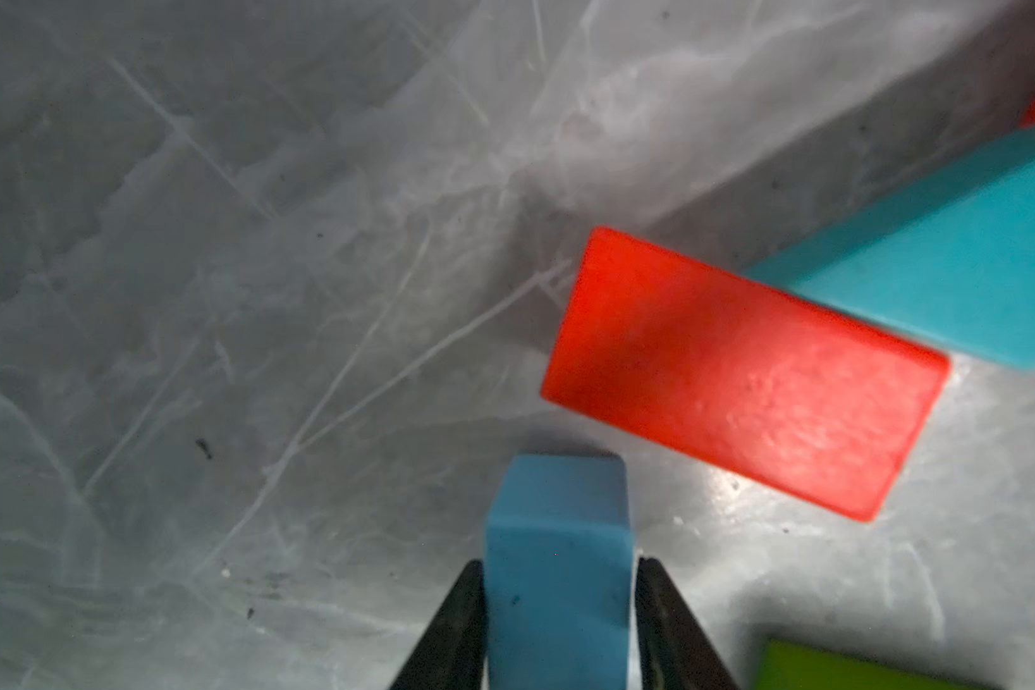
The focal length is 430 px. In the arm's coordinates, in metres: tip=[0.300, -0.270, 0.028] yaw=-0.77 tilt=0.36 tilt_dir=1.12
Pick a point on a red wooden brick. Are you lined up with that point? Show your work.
Red wooden brick: at (743, 373)
Where the gripper would land: (577, 579)
Gap right in the picture ≈ 0.030 m
Gap up in the picture ≈ 0.048 m
Picture right, in the arm's axes = (cos(yaw), sin(yaw)) = (cos(-0.77), sin(-0.77)) = (0.718, -0.696)
Picture up, in the arm's axes = (-sin(yaw), cos(yaw)) = (0.696, 0.718)
Move = gap right · picture right + gap up · picture up = 0.030 · (0.718, -0.696) + 0.048 · (0.696, 0.718) = (0.055, 0.014) m
Target = tip + move = (0.300, -0.270) + (0.055, 0.014) = (0.355, -0.256) m
Distance to move = √(0.055² + 0.014²) = 0.057 m
Lined up (within 0.02 m)? 0.057 ≥ 0.02, so no
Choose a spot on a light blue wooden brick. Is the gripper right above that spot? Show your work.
Light blue wooden brick: at (556, 524)
Where the gripper would land: (577, 579)
Gap right in the picture ≈ -0.002 m
Gap up in the picture ≈ 0.021 m
Picture right, in the arm's axes = (cos(yaw), sin(yaw)) = (cos(-0.77), sin(-0.77)) = (0.718, -0.696)
Picture up, in the arm's axes = (-sin(yaw), cos(yaw)) = (0.696, 0.718)
Move = gap right · picture right + gap up · picture up = -0.002 · (0.718, -0.696) + 0.021 · (0.696, 0.718) = (0.013, 0.016) m
Target = tip + move = (0.300, -0.270) + (0.013, 0.016) = (0.313, -0.254) m
Distance to move = √(0.013² + 0.016²) = 0.021 m
Lined up (within 0.02 m)? 0.021 ≥ 0.02, so no
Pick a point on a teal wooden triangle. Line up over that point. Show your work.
Teal wooden triangle: at (955, 249)
Where the gripper would land: (577, 579)
Gap right in the picture ≈ 0.059 m
Gap up in the picture ≈ 0.067 m
Picture right, in the arm's axes = (cos(yaw), sin(yaw)) = (cos(-0.77), sin(-0.77)) = (0.718, -0.696)
Picture up, in the arm's axes = (-sin(yaw), cos(yaw)) = (0.696, 0.718)
Move = gap right · picture right + gap up · picture up = 0.059 · (0.718, -0.696) + 0.067 · (0.696, 0.718) = (0.089, 0.007) m
Target = tip + move = (0.300, -0.270) + (0.089, 0.007) = (0.389, -0.263) m
Distance to move = √(0.089² + 0.007²) = 0.089 m
Lined up before the move (within 0.02 m)? 0.089 ≥ 0.02, so no
